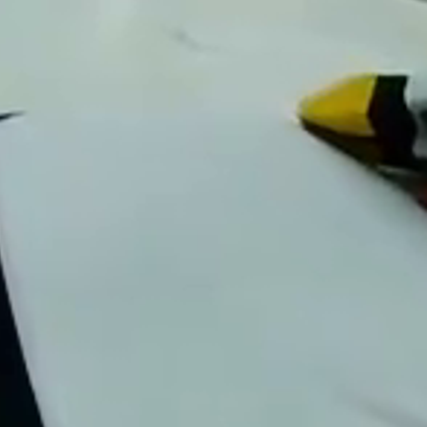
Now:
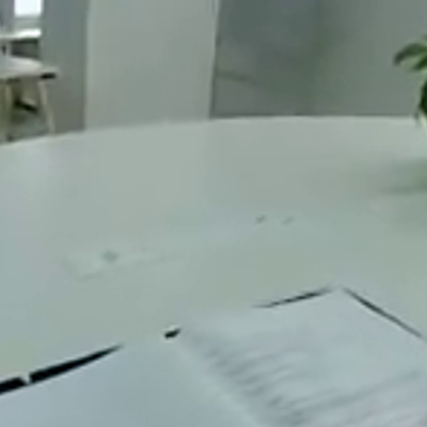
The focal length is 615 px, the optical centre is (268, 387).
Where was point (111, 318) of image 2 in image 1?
[231, 83]
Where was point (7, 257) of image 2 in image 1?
[106, 19]
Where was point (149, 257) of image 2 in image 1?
[275, 49]
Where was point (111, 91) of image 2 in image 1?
out of view
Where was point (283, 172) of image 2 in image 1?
[415, 29]
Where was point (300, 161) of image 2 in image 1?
out of view
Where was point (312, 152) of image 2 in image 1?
out of view
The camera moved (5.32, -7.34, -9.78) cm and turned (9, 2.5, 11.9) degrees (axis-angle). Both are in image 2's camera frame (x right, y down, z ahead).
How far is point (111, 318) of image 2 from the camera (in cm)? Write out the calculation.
In image 1: (231, 83)
Lens distortion: too large to triangulate
Estimated depth ≈ 49.6 cm
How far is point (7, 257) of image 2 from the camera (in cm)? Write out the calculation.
In image 1: (106, 19)
Lens distortion: too large to triangulate
Estimated depth ≈ 58.2 cm
